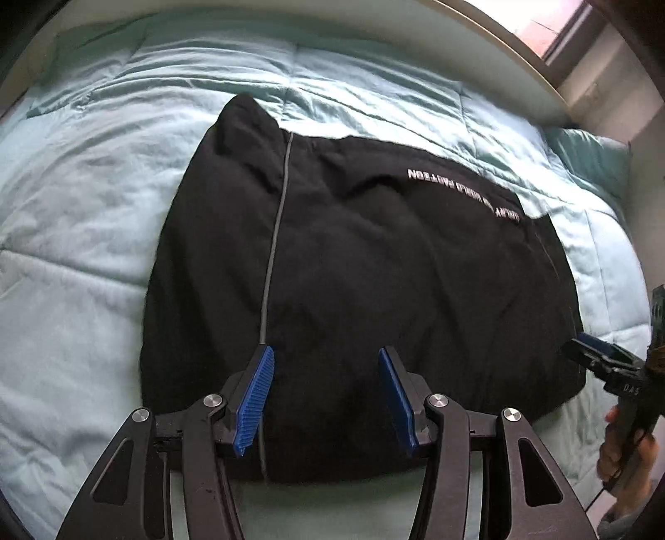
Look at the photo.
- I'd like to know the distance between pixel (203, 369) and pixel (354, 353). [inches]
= 3.2
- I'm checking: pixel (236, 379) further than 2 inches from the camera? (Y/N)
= Y
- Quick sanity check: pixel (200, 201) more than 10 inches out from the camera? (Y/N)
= N
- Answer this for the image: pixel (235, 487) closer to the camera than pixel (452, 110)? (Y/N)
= Y
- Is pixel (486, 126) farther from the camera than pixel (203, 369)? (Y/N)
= Y
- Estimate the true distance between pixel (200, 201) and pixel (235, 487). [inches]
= 7.8
